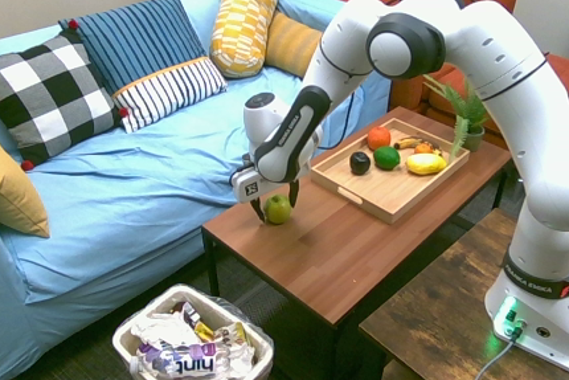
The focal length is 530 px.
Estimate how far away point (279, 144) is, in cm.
103.7
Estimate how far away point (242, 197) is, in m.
1.24
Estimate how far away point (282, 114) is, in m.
1.12
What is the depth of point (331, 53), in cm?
93.1
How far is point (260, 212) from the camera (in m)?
1.31
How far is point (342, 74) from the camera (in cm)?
94.3
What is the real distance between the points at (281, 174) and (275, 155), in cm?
4.2
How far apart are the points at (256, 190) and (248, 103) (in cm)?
22.3
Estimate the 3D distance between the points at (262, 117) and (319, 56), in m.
0.23
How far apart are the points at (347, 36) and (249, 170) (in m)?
0.45
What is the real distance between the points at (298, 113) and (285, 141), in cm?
7.0
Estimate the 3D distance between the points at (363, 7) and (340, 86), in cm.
14.8
